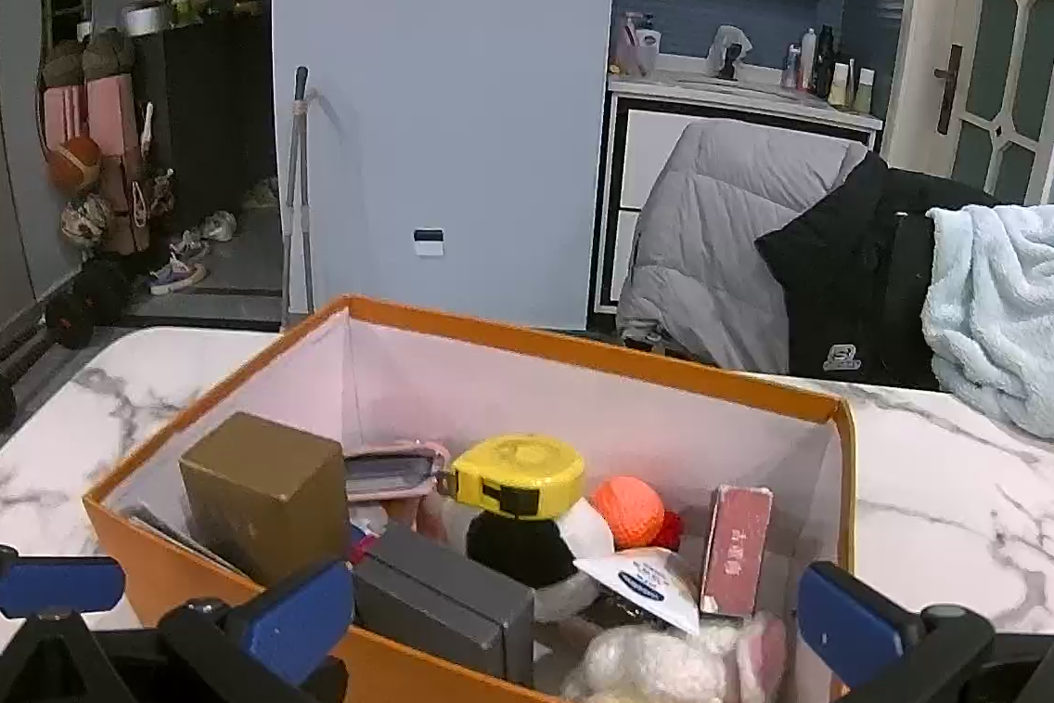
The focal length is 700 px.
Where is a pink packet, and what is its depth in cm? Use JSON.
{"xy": [737, 550], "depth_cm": 29.1}
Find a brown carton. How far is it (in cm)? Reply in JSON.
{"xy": [264, 493], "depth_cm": 24.2}
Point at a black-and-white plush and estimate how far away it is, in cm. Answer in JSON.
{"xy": [533, 550], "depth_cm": 29.0}
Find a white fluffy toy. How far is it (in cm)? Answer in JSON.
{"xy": [673, 670], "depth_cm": 24.0}
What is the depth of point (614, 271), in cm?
202.4
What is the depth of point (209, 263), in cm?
256.2
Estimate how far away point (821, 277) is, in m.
0.814
